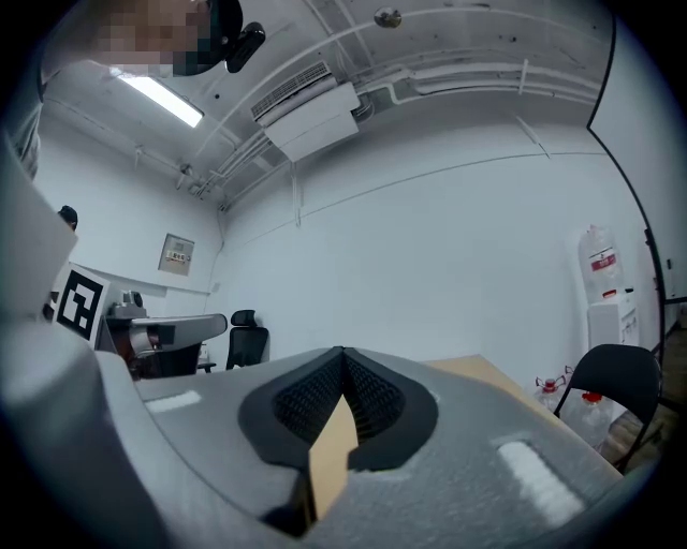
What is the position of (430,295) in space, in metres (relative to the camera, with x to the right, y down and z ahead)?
(0.530, 0.159, 0.930)

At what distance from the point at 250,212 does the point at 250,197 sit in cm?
32.9

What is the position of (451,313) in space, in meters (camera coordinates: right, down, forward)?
(0.636, 0.263, 0.855)

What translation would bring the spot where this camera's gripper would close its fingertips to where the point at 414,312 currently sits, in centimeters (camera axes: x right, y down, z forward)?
(44.2, 21.5, 84.4)

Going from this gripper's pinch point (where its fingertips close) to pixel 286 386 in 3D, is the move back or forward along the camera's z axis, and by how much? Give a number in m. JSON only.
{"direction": "back", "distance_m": 0.045}

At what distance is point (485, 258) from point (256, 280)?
2.031 meters

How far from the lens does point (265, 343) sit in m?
1.382

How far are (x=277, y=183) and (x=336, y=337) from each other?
197.7 centimetres

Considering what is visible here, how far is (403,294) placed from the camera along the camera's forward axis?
3.298 ft

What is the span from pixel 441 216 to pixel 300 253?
1.189 metres

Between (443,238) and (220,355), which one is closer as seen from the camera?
(443,238)

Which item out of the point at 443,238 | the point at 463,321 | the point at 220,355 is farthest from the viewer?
the point at 220,355

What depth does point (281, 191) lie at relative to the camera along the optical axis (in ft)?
5.923

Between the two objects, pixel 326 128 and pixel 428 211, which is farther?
pixel 326 128

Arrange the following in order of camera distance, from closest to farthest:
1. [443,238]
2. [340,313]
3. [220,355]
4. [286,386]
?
[286,386] < [443,238] < [340,313] < [220,355]

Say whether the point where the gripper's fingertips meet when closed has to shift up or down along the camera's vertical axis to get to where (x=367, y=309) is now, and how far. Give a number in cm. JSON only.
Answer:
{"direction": "down", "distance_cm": 21.7}

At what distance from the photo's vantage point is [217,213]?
87.12 inches

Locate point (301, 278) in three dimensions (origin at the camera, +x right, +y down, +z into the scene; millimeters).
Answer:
(-384, 73, 1379)

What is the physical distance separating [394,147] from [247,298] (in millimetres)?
2180

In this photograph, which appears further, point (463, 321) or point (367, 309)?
point (367, 309)

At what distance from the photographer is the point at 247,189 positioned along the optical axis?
201.4 centimetres

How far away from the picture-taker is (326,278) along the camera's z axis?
126.8cm

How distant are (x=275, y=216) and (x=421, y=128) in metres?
1.812

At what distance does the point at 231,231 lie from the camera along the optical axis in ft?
7.164

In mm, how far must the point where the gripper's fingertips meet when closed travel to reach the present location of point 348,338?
1080

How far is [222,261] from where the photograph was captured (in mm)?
2111

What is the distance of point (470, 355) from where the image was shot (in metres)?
0.752
